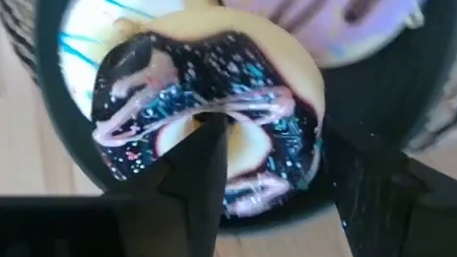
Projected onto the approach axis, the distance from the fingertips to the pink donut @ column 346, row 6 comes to 21 millimeters.
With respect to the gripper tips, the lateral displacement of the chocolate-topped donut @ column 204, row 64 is 24 millimeters left.
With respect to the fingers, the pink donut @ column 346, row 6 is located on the right.
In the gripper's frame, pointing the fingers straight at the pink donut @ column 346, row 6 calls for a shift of 24 millimeters right and 39 millimeters up.
